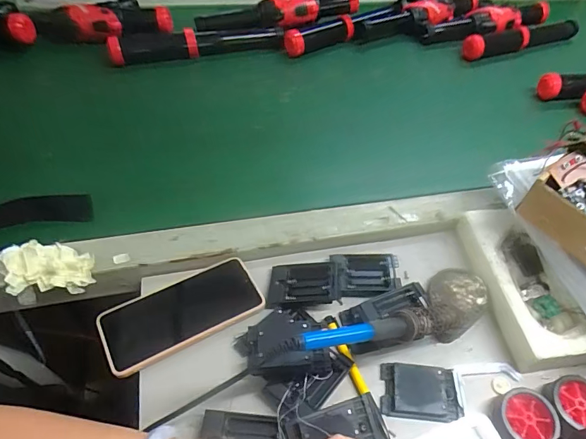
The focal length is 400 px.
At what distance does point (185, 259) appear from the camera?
0.479m

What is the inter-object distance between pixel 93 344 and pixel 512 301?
24.93 inches

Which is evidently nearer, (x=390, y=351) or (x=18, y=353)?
(x=390, y=351)

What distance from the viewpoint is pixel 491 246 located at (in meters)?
0.472

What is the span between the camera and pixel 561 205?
15.89 inches

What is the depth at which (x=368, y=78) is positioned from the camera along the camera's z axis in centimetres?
74.3

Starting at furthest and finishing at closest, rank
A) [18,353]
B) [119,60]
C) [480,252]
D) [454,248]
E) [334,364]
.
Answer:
[119,60] > [18,353] > [454,248] > [480,252] > [334,364]

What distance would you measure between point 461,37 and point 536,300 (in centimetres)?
62.0

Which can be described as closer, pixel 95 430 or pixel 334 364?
pixel 95 430

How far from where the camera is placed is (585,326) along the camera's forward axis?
406mm

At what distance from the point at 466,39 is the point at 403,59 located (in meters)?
0.139

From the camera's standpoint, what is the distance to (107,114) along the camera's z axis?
676 millimetres

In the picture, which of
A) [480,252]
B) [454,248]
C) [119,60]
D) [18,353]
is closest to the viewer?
[480,252]

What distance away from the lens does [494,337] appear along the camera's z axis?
0.424 metres

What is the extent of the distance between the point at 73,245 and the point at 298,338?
0.318 meters

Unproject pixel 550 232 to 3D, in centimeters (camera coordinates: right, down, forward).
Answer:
(28.8, 1.6, 42.6)

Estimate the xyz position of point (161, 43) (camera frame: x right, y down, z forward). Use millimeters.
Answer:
(-230, -311, 780)

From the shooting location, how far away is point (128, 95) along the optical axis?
0.696 metres

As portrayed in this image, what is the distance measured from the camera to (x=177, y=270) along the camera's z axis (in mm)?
483

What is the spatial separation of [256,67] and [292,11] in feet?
0.402

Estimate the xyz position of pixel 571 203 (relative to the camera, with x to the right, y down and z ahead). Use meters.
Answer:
(0.288, -0.015, 0.396)

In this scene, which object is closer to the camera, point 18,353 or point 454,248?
point 454,248

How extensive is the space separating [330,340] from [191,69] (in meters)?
0.591
